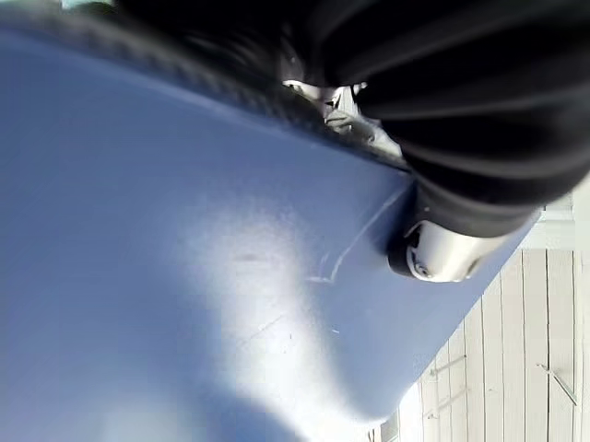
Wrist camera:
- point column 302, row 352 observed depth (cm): 10
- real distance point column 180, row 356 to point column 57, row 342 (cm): 3
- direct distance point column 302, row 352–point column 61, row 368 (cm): 7
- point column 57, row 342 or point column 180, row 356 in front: point column 57, row 342
